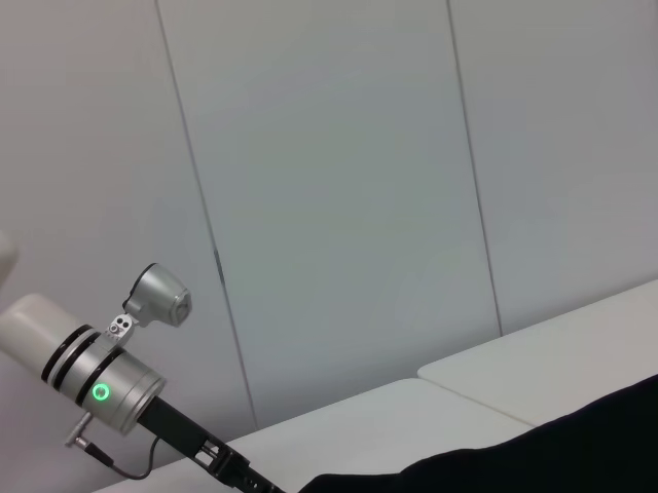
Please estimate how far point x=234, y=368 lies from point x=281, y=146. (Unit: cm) 30
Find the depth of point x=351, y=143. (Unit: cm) 87
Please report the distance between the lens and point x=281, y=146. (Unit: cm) 83
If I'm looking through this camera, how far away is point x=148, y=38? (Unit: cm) 76
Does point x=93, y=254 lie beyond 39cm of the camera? yes
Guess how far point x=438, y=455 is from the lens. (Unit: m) 0.61
